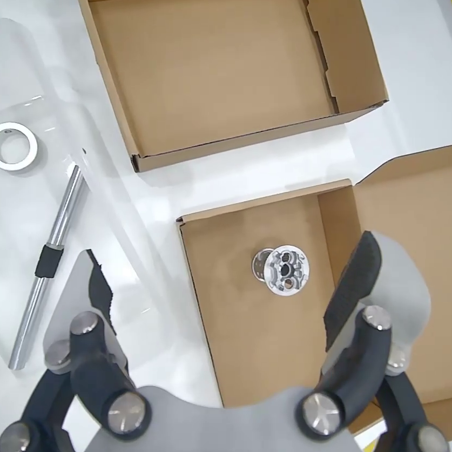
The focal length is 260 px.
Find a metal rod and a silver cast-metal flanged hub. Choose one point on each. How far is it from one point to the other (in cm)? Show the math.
Metal rod: pixel (31, 316), depth: about 26.6 cm
Silver cast-metal flanged hub: pixel (280, 268), depth: about 28.4 cm
Gap across the image: about 27.0 cm
Depth gap = 28.4 - 26.6 = 1.8 cm
Straight-line distance = sqrt(gap across the image^2 + depth gap^2) = sqrt(27.0^2 + 1.8^2) = 27.1 cm
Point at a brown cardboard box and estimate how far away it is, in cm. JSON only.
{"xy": [223, 45], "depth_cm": 32.3}
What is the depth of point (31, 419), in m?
0.067
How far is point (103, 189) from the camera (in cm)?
28.7
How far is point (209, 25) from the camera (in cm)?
31.8
